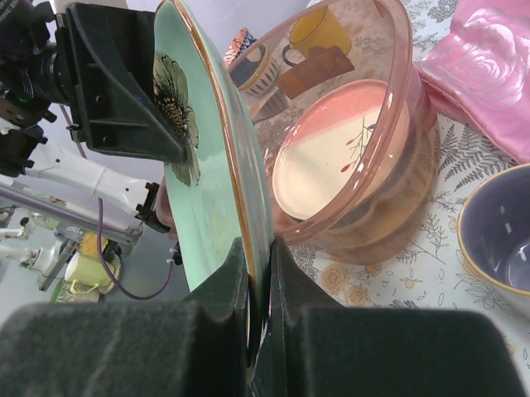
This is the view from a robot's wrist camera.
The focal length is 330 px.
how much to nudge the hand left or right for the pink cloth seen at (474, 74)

About 250 millimetres to the right, I think.

